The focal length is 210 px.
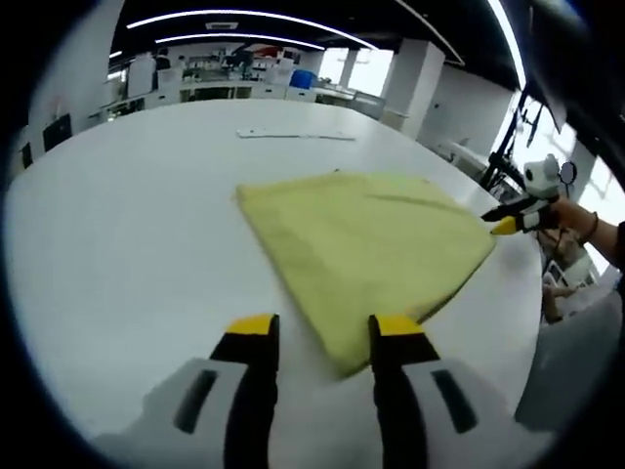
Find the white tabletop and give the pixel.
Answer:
(117, 215)

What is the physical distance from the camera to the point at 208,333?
105 mm

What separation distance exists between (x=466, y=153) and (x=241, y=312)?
92.50 inches

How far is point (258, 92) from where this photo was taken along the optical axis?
1.819m

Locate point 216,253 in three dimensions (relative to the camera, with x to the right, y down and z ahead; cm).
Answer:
(-8.7, 2.0, 15.3)

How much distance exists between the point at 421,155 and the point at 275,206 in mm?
583

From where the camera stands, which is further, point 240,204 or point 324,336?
point 240,204

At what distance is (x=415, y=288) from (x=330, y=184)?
17.0 cm

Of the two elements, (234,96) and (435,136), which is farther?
(435,136)

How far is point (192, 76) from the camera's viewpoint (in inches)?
109.30

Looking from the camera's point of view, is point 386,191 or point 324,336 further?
point 386,191

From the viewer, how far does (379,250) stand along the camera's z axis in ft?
0.645

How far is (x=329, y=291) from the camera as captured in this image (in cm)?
15.0

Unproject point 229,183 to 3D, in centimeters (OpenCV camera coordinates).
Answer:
(-11.3, -5.7, 23.1)

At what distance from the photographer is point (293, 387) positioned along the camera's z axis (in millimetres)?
94

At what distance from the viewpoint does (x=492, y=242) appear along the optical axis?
279 millimetres

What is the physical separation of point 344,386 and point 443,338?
9.7 cm

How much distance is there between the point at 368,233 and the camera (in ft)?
0.695

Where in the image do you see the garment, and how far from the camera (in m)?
(366, 249), 0.193 m
